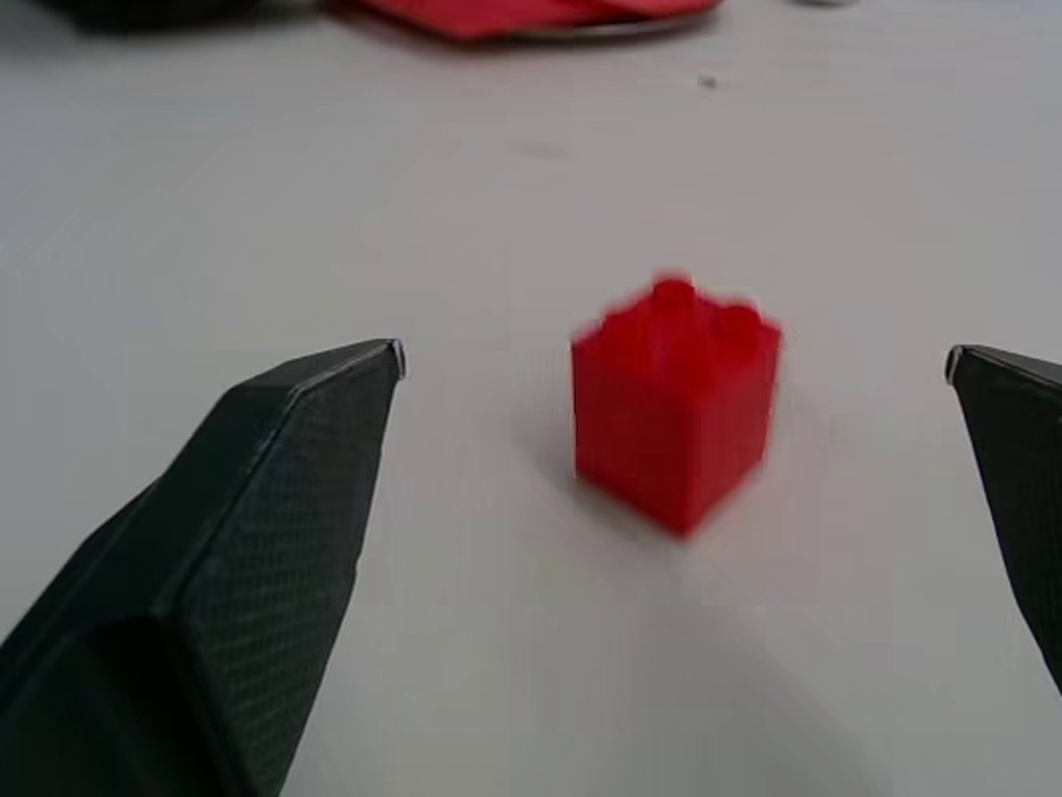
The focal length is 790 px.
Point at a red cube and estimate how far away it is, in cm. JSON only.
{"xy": [674, 399], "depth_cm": 15.1}
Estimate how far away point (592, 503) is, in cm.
17.3
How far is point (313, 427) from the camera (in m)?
0.075
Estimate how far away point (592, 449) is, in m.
0.173
